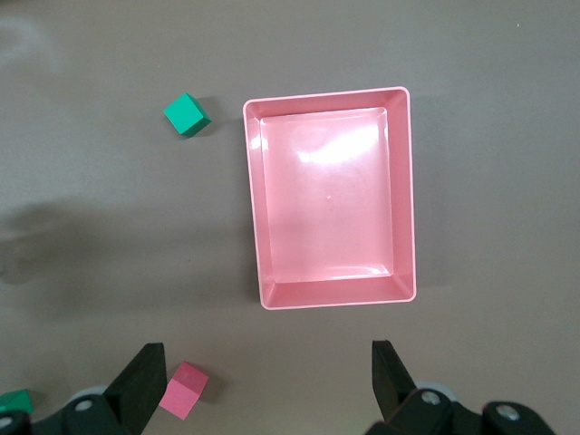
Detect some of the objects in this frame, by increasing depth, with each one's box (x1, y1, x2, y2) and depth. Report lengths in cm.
1. green cube: [164, 93, 211, 137], 56.8 cm
2. pink plastic tray: [244, 87, 416, 309], 61.5 cm
3. pink cube: [160, 362, 208, 420], 62.9 cm

